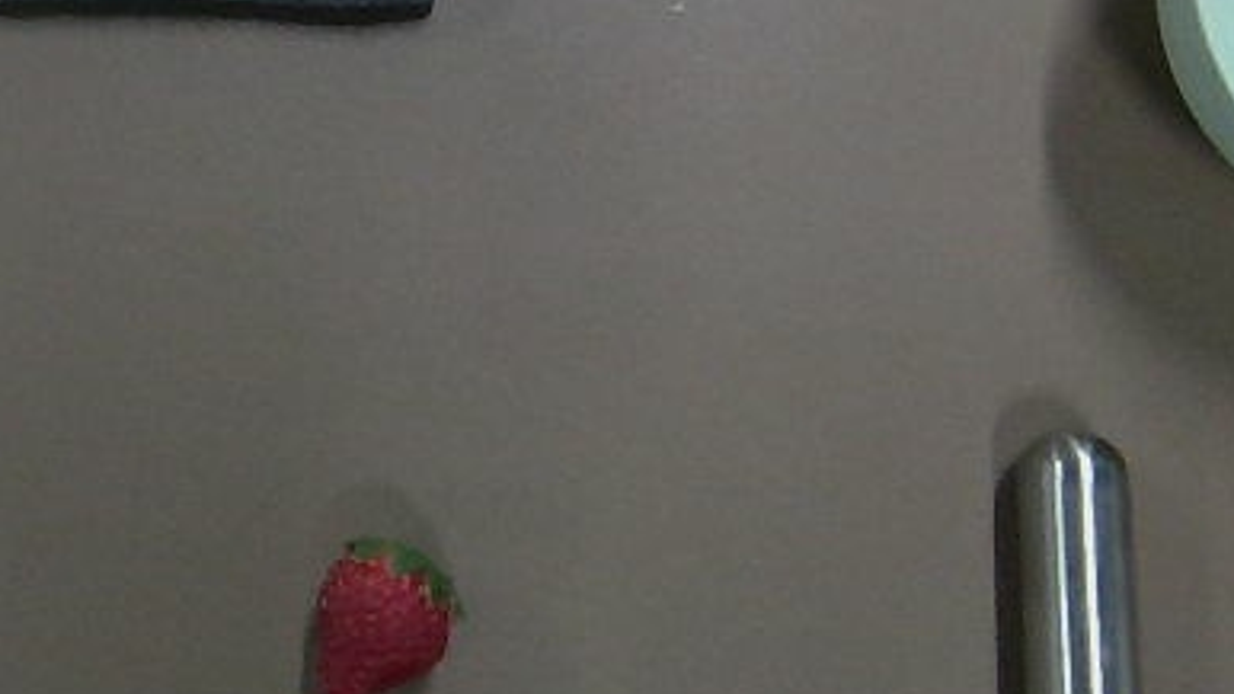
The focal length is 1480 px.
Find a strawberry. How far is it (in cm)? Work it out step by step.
Location: (385, 596)
Edge pixels: (388, 542), (388, 689)
Size in the image = 689 - 542 = 147 px
Real size ≈ 3.1 cm
Distance from the camera = focal length × real size / size in the image = 1480 × 3.1 / 147 = 31.2 cm
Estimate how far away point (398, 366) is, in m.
0.357
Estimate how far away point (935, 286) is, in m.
0.360
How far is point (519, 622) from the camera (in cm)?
34.9
